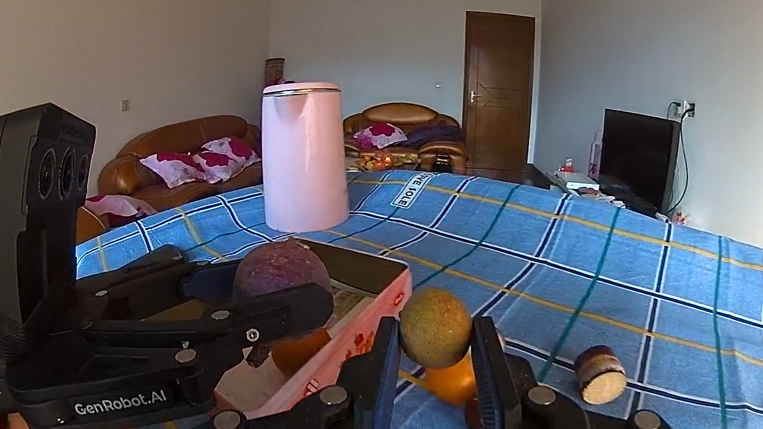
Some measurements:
Query: How wide must the gripper open to fit around the brown fruit @ [433, 318]? Use a full sentence.
Result: The width across the brown fruit @ [433, 318] works out to 2.2 cm.
Query: how far away is the brown fruit @ [433, 318] from the camera in this shot
Tell me briefly.
Result: The camera depth at the brown fruit @ [433, 318] is 10.9 cm.
Query: How much distance separates the camera from the orange fruit @ [452, 383]? Tell me briefly.
Result: The orange fruit @ [452, 383] is at a depth of 21.3 cm.
